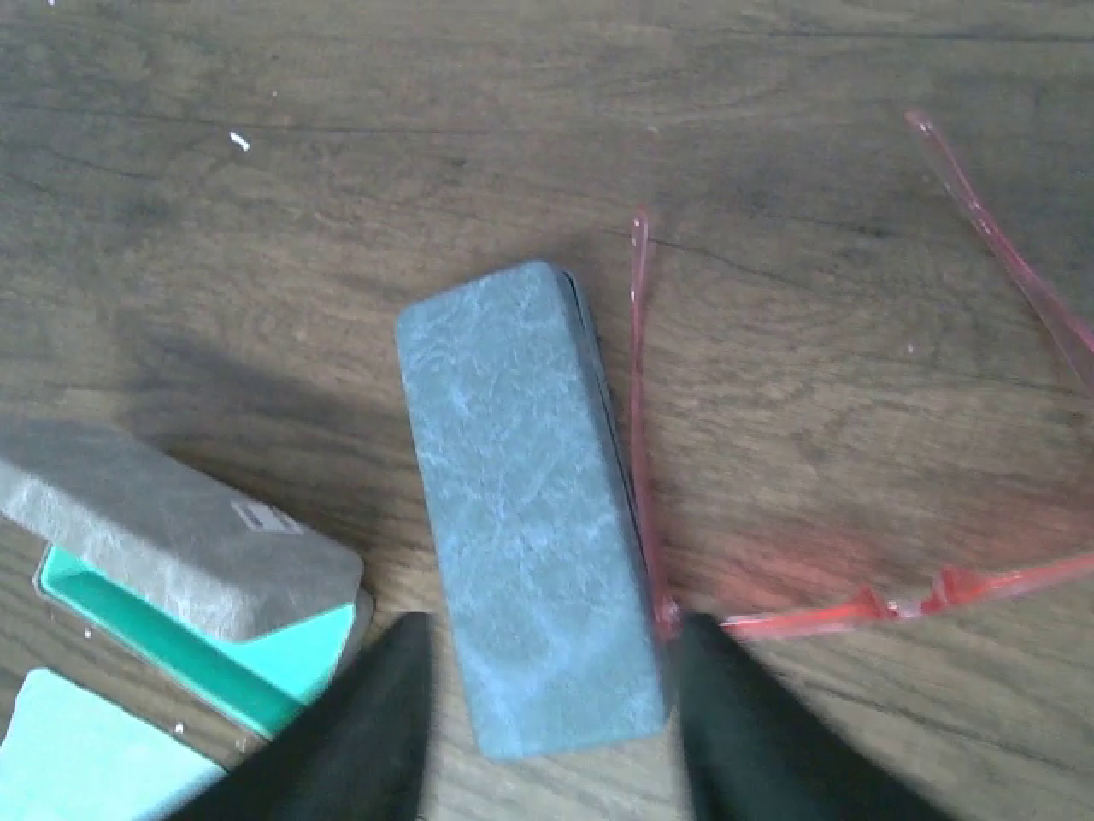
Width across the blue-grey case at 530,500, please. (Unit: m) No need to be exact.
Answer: 0.07 metres.
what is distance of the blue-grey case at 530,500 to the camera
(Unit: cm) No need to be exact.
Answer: 22 centimetres.
